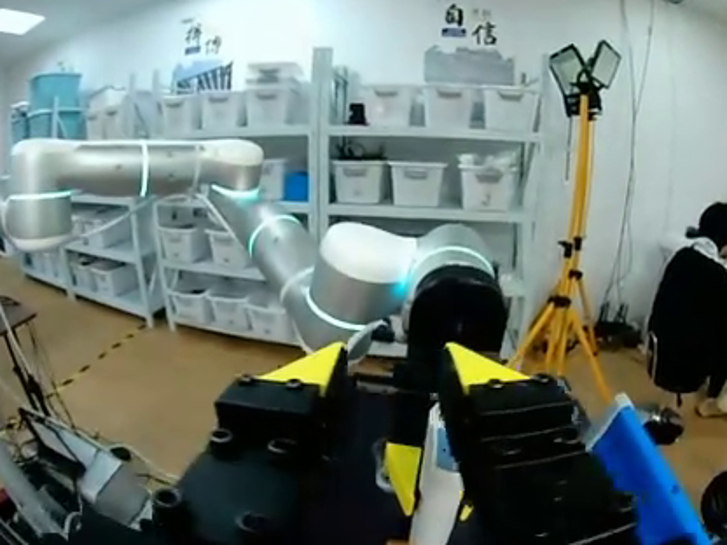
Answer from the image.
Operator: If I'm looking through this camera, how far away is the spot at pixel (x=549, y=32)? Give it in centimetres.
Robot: I'd estimate 181.0 centimetres.
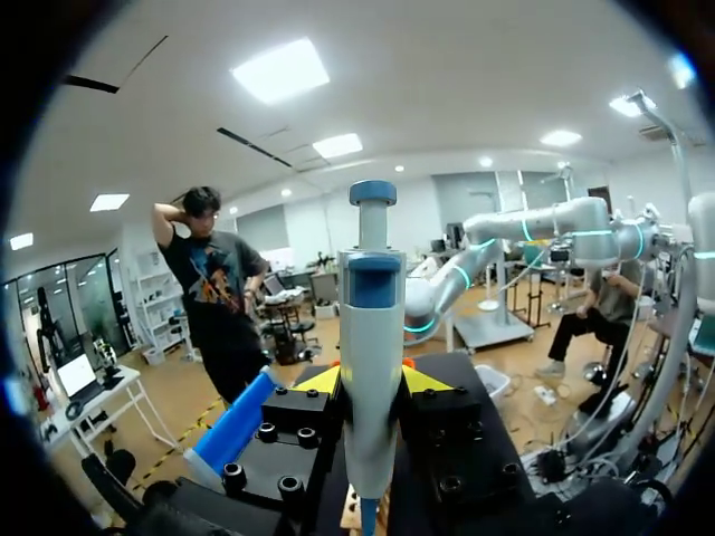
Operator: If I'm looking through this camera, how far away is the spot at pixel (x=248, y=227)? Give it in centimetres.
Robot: I'd estimate 574.6 centimetres.
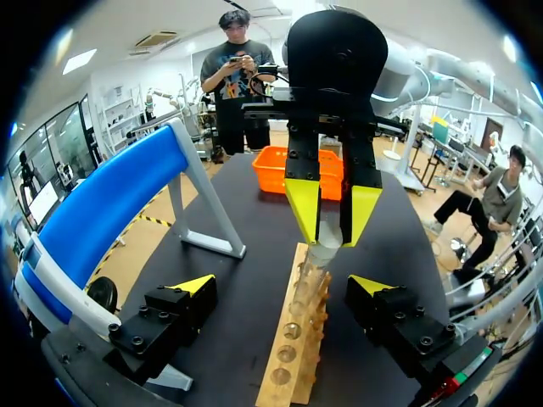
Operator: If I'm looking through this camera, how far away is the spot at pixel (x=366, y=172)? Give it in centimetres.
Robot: I'd estimate 10.3 centimetres.
